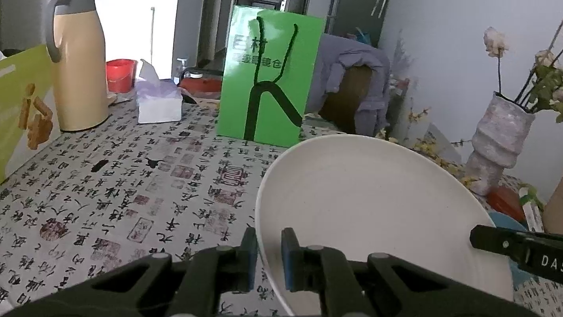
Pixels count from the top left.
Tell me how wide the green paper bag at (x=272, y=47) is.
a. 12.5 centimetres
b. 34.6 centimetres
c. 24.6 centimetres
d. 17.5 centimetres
d.
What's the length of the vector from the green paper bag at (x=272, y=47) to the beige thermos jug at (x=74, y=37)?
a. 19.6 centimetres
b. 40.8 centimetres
b.
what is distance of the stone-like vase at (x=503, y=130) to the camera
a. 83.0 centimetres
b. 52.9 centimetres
b.
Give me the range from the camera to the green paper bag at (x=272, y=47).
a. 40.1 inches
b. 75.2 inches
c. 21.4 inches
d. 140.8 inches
c.
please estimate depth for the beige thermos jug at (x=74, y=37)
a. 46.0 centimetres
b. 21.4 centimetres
a.
